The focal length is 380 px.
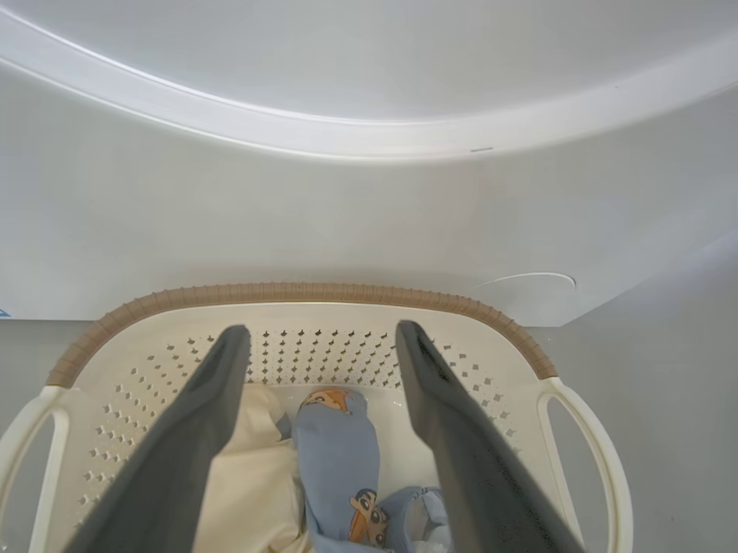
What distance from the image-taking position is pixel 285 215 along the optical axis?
0.19 meters

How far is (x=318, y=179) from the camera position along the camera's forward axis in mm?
169

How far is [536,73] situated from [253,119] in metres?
0.11

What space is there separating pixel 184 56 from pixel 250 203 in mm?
70

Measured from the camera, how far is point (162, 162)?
14.8cm

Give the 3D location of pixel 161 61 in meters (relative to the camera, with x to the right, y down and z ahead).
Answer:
(-0.073, -0.076, 0.124)

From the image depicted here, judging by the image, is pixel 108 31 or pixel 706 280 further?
pixel 706 280

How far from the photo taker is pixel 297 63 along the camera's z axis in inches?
5.24

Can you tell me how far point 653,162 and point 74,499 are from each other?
317 millimetres

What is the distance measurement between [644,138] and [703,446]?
0.39 metres

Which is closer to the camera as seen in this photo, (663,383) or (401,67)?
(401,67)

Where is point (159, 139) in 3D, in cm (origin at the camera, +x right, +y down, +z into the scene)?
(-8.1, -5.3, 13.8)

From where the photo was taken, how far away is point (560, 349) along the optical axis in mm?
406

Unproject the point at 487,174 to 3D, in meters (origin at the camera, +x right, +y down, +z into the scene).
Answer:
(0.055, -0.048, 0.182)

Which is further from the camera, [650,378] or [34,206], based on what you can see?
[650,378]

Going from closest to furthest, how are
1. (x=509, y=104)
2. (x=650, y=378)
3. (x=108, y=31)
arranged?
(x=108, y=31)
(x=509, y=104)
(x=650, y=378)

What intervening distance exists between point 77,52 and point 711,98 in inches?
9.34

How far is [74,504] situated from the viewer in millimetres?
164

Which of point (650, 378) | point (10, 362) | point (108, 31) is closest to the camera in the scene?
point (108, 31)

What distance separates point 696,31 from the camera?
0.453 feet

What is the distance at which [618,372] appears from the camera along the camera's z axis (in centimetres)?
41.8

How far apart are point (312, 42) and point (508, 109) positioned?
0.275 ft

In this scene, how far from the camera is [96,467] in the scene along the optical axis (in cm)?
17.8
